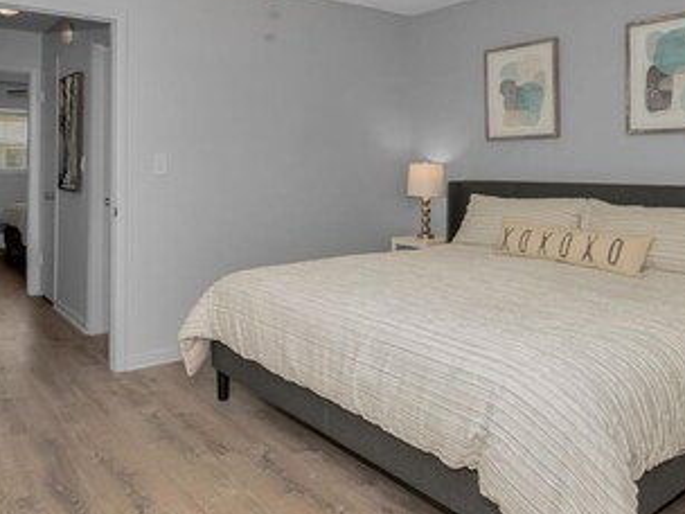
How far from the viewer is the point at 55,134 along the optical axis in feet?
17.7

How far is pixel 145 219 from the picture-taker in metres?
3.67

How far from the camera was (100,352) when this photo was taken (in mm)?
4029

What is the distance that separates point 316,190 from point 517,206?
1.42 metres

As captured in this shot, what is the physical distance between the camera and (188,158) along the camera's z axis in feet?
12.5

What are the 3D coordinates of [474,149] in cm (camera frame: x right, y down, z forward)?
(96, -82, 462)

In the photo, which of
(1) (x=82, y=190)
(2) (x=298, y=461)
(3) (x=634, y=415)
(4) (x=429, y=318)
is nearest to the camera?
(3) (x=634, y=415)

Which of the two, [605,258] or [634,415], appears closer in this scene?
[634,415]

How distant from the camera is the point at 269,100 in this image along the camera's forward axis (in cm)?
417

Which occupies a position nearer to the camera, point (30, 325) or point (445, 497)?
point (445, 497)

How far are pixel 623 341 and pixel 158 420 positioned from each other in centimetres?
208

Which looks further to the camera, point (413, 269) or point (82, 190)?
point (82, 190)

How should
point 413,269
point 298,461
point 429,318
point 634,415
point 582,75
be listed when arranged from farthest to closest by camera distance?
1. point 582,75
2. point 413,269
3. point 298,461
4. point 429,318
5. point 634,415

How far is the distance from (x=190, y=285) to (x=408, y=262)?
1.46 meters

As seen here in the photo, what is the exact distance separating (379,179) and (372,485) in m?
2.89

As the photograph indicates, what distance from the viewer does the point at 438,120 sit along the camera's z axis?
4.84m

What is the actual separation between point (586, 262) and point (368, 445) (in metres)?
1.66

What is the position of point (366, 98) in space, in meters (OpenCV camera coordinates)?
(0.17, -1.27, 4.76)

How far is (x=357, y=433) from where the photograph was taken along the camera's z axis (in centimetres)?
237

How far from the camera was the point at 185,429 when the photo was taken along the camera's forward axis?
2.90 m

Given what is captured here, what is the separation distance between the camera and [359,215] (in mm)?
4823

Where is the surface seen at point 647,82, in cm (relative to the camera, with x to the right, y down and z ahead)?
(174, -102, 362)

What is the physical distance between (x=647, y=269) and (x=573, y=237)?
1.23 ft
